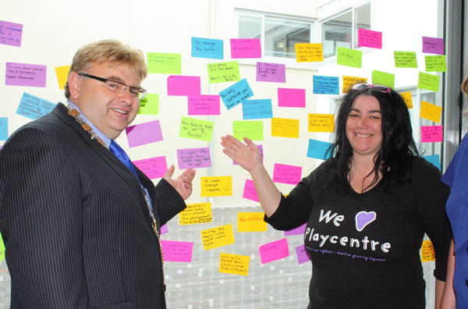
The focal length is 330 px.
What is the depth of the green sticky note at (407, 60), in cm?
199.0
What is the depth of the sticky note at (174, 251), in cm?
165.8
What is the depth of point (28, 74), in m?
1.429
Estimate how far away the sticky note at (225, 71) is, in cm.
166.2
